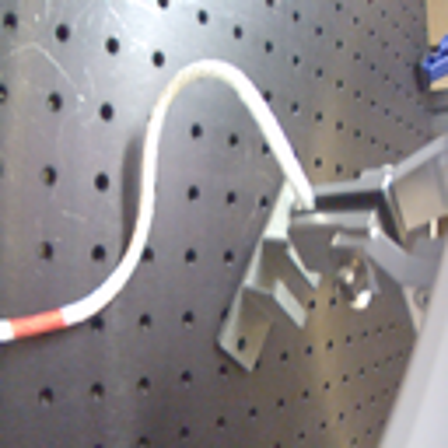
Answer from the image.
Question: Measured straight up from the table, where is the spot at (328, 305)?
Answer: 0.0 in.

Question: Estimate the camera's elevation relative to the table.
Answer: 6.3 in.

